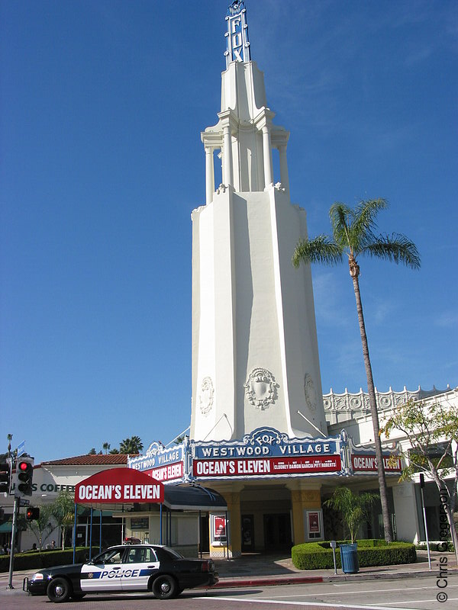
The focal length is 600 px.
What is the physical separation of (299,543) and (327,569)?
8.21m

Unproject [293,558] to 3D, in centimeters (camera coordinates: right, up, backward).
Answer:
(268, -1054, -2483)

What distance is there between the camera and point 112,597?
1772 centimetres

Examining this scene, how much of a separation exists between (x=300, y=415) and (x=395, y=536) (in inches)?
332

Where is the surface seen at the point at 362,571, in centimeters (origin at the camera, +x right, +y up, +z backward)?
(499, -1000, -2241)

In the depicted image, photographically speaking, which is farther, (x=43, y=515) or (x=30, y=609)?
(x=43, y=515)

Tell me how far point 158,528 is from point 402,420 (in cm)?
1631

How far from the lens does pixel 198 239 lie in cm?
4203

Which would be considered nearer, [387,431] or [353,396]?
[387,431]

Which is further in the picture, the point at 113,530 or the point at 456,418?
the point at 113,530

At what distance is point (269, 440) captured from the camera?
29.7 metres

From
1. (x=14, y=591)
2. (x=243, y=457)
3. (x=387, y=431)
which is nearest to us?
(x=14, y=591)

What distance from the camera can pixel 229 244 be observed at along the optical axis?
38.7 m

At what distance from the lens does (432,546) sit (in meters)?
30.4

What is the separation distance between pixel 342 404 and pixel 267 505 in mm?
15392

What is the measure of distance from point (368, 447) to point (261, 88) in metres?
28.5

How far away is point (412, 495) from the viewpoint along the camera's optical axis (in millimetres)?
32531

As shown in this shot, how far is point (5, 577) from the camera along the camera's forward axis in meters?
28.9

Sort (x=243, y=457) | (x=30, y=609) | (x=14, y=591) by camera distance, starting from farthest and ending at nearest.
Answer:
1. (x=243, y=457)
2. (x=14, y=591)
3. (x=30, y=609)

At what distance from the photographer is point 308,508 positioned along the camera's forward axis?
31859mm

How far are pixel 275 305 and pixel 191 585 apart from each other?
74.7 feet

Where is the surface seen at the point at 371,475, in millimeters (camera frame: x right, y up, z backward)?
(7402, -8870, -31078)

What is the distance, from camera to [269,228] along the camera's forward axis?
39438 millimetres
